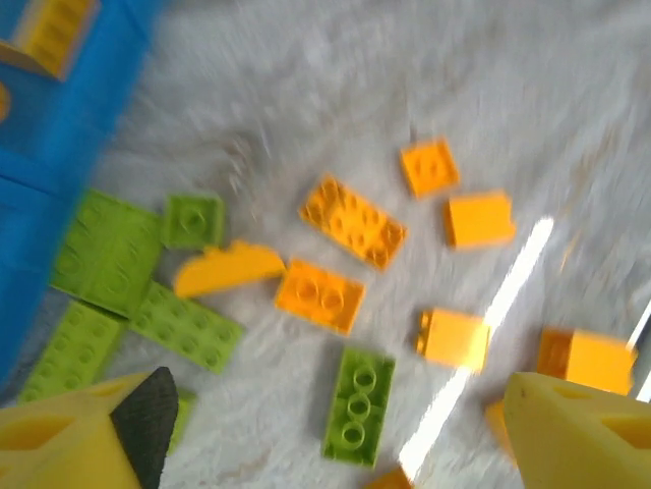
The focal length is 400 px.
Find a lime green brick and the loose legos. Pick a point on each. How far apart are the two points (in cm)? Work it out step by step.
Lime green brick: pixel (357, 406), depth ≈ 23.4 cm
Loose legos: pixel (352, 222), depth ≈ 24.6 cm
Difference in the image plane ≈ 10.9 cm
Depth difference = 24.6 - 23.4 = 1.2 cm
Distance = √(difference in the image plane² + depth difference²) = √(10.9² + 1.2²) = 11.0 cm
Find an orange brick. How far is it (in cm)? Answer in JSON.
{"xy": [320, 295], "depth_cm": 23.9}
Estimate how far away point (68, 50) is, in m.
0.256
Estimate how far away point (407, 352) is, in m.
0.258
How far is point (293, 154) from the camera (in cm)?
26.8
